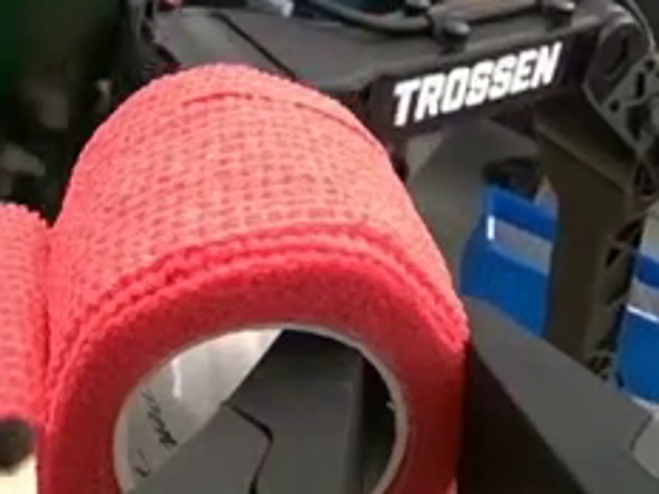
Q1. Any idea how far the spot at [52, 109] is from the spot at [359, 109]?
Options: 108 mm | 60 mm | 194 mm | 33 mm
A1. 108 mm

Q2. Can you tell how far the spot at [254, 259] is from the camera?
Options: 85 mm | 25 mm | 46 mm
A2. 85 mm

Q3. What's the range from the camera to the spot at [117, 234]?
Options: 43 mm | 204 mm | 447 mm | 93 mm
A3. 93 mm

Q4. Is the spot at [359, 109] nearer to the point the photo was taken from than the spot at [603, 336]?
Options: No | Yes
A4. Yes

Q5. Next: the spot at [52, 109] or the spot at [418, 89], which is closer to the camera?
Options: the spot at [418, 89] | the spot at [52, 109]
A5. the spot at [52, 109]

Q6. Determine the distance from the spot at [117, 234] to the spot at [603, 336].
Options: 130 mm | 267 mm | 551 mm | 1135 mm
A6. 551 mm

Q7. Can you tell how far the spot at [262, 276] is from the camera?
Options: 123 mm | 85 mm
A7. 85 mm

